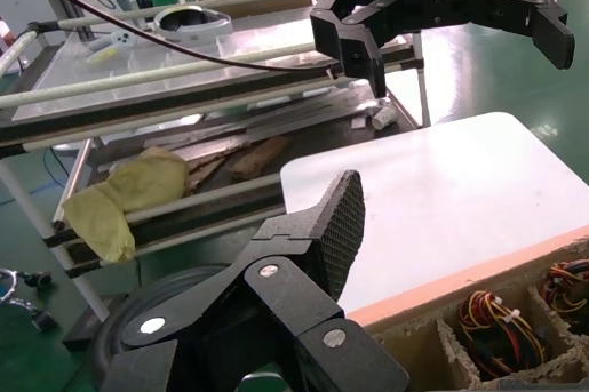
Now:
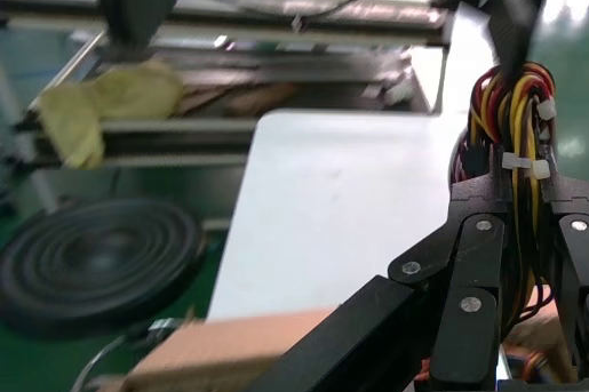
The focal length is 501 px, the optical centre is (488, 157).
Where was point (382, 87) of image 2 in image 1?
[366, 116]
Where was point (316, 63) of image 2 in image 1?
[297, 111]
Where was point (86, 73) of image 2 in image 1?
[88, 177]
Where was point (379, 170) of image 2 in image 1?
[401, 186]
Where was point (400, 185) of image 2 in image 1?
[424, 193]
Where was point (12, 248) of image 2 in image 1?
[100, 340]
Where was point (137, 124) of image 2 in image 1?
[158, 208]
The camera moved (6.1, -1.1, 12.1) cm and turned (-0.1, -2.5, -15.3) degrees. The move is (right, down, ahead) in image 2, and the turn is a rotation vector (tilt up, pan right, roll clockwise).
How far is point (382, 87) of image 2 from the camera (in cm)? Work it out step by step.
Match in image 1: (366, 116)
Lens distortion: small
With the camera's turn undone = (366, 116) rotated by (0.1, 2.5, 15.3) degrees = (404, 88)
Parallax in x = 404 - 382 = 22 px
Pixels from centre = 404 - 488 = -84 px
Depth = (focal length * move right - pixels from centre * move ahead) / parallax = (501 * 6.1 - (-84) * 12.1) / 22 = (3056.1 - (-1016.4)) / 22 = 4072.5 / 22 = 185.1 cm
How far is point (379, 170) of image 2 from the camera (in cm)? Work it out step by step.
Match in image 1: (401, 186)
Lens distortion: small
With the camera's turn undone = (401, 186) rotated by (0.1, 2.5, 15.3) degrees = (419, 164)
Parallax in x = 419 - 379 = 40 px
Pixels from centre = 419 - 488 = -69 px
Depth = (focal length * move right - pixels from centre * move ahead) / parallax = (501 * 6.1 - (-69) * 12.1) / 40 = (3056.1 - (-834.9)) / 40 = 3891 / 40 = 97.3 cm
